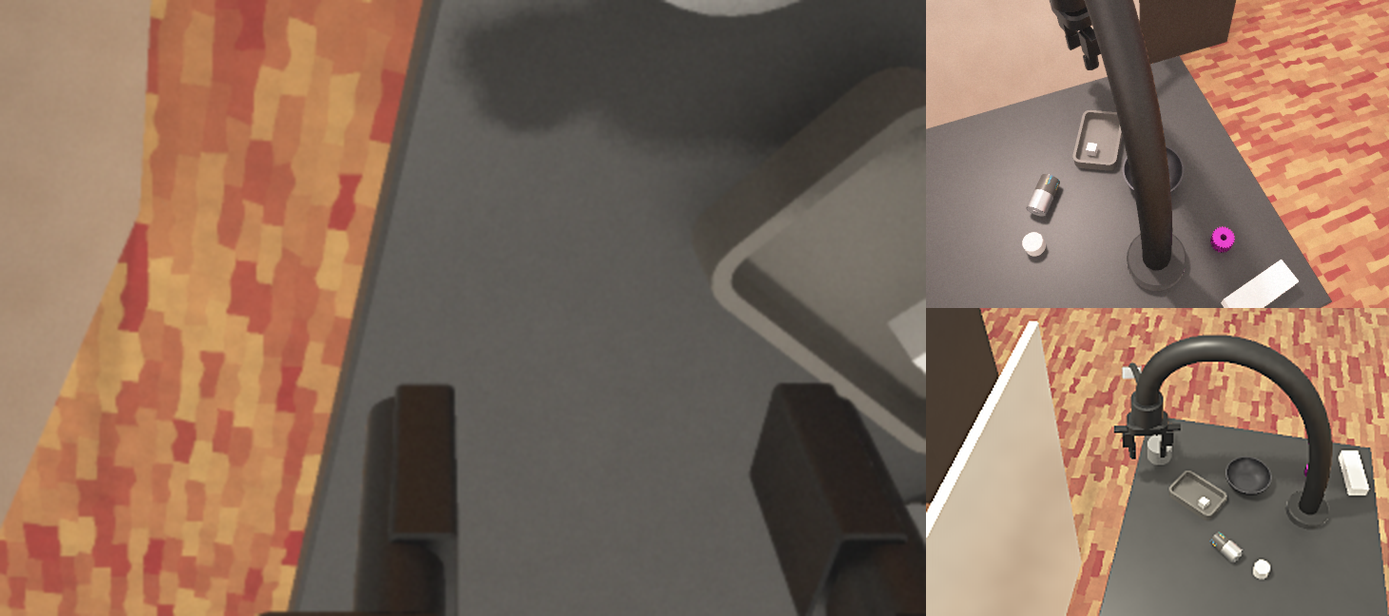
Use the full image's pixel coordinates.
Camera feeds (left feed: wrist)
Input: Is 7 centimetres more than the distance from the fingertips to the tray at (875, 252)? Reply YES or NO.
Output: NO
